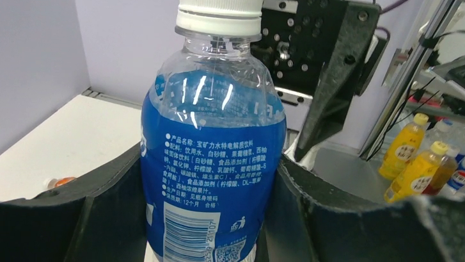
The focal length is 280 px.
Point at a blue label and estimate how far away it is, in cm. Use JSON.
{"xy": [209, 165], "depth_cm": 8.8}
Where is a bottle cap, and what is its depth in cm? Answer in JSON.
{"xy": [439, 147], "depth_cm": 65.4}
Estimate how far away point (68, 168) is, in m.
0.751
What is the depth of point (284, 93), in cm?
25.7
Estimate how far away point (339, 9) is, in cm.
21.1
